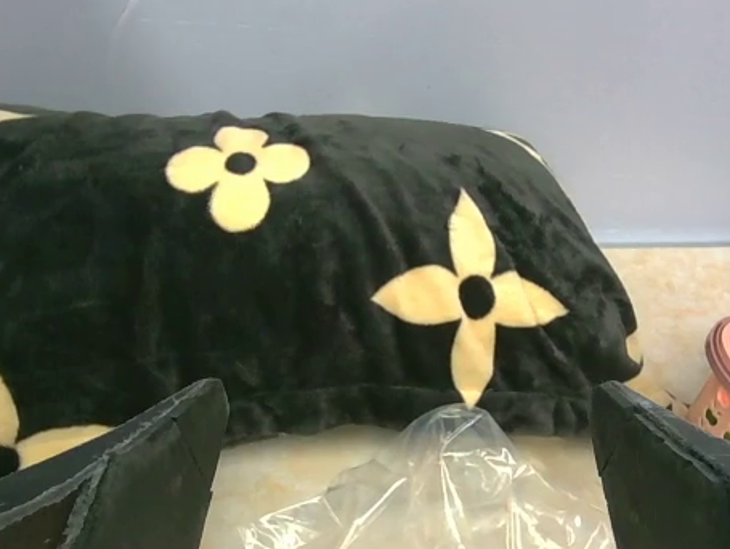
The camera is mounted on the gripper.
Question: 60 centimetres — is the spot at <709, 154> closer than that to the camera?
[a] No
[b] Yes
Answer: a

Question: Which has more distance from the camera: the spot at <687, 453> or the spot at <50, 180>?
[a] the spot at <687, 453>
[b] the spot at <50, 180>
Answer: b

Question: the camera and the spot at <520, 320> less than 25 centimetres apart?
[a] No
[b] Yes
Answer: a

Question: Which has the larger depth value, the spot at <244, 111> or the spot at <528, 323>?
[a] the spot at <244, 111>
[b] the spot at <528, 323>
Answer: a

